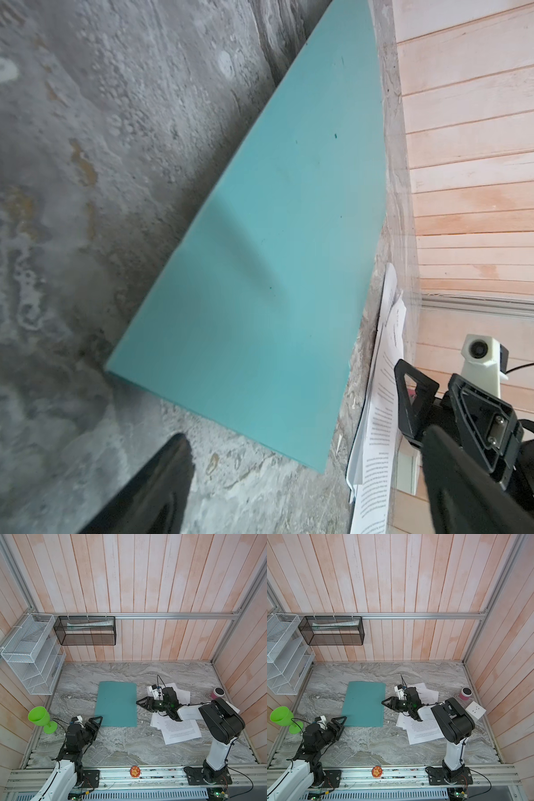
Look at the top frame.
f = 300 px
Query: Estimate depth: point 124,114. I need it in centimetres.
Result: 10.5
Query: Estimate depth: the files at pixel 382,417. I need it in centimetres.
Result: 44.5
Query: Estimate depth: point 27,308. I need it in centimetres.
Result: 8.6
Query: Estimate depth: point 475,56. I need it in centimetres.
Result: 42.2
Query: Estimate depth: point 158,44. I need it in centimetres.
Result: 11.4
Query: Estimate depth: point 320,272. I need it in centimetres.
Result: 21.7
